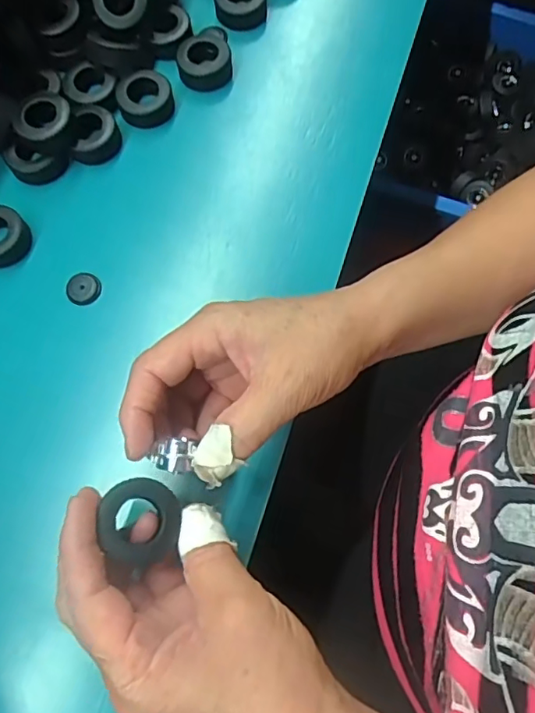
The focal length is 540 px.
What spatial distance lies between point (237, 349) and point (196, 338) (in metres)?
0.020

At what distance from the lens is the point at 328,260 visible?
33.5 centimetres

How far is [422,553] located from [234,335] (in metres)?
0.162

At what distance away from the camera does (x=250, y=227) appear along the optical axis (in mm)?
350

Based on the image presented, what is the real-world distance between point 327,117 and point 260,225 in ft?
0.332

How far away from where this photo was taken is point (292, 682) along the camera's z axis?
205 mm

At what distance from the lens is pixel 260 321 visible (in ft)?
0.835

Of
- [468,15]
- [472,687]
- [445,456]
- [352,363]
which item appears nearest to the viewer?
[472,687]

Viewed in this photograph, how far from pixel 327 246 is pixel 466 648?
0.741 feet

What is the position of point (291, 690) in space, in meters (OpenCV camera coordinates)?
(0.009, 0.127, 0.204)

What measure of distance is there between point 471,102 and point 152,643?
66.5 centimetres

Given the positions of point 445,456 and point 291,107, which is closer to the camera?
point 445,456

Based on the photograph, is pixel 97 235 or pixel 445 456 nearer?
pixel 445 456

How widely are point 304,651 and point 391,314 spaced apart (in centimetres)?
15.5

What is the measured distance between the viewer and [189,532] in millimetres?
244

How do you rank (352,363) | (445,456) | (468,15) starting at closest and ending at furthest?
(352,363) < (445,456) < (468,15)

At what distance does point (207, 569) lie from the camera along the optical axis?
227 millimetres

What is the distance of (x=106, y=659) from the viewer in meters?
0.209

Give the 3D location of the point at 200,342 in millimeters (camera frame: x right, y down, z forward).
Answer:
(-32, -7, 254)

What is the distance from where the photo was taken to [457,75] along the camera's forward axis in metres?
0.652

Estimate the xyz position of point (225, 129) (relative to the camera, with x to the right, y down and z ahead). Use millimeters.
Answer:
(-29, -159, 378)

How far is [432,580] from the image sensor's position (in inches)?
11.16

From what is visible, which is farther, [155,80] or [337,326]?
[155,80]
